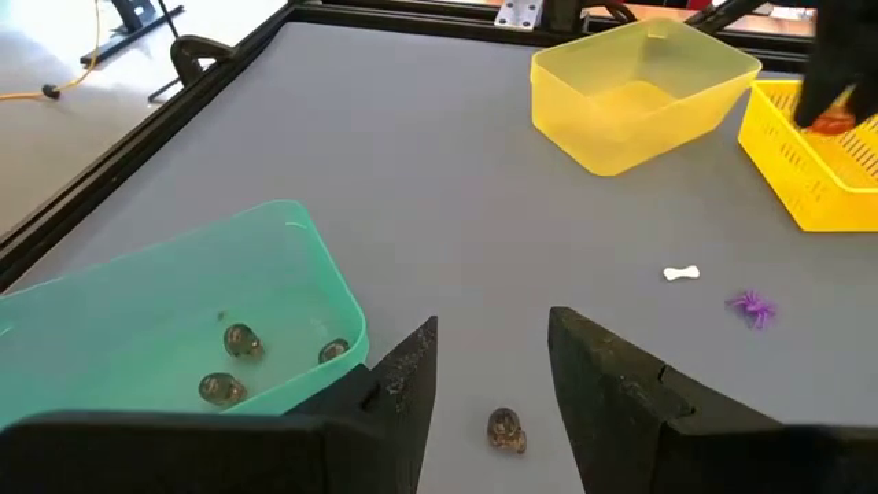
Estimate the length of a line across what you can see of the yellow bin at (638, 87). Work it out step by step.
Actual size ≈ 20.5 cm
Opposite edges: (536, 125), (755, 58)
Size in pixels = √((755 - 536)² + (125 - 58)²) = 229 px
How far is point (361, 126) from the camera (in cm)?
44.9
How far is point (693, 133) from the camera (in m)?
0.42
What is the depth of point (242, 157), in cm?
41.9
